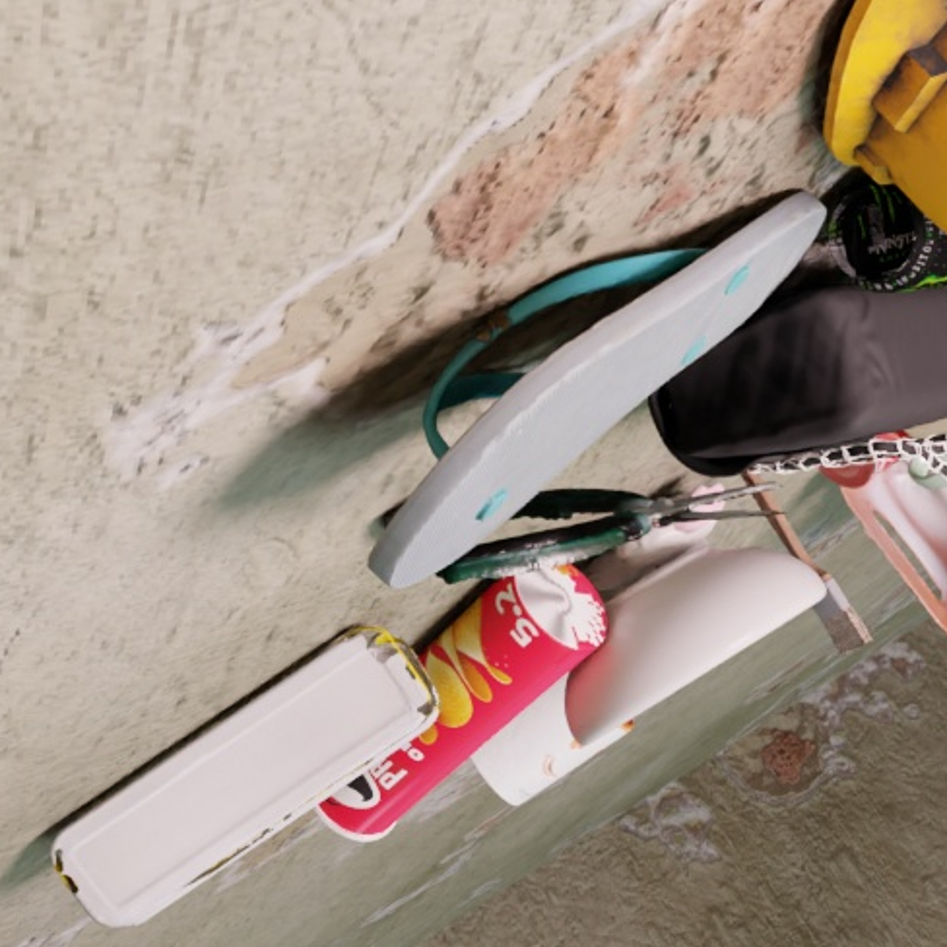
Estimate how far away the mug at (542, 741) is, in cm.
131.4
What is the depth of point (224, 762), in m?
0.90
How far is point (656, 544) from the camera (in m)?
1.09
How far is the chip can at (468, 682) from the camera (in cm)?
106.2
